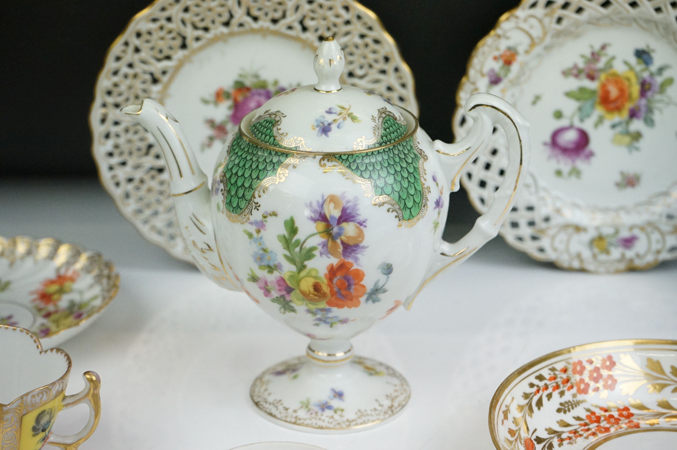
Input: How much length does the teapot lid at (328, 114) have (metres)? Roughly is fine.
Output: 0.09 m, roughly.
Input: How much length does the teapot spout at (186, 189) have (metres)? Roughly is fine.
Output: 0.12 m, roughly.
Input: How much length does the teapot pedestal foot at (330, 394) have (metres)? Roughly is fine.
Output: 0.10 m, roughly.
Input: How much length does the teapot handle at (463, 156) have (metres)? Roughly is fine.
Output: 0.13 m, roughly.
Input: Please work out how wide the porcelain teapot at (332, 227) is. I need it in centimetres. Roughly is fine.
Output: My estimate is 21 cm.
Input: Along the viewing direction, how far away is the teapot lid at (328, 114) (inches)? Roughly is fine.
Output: Estimated at 24 in.
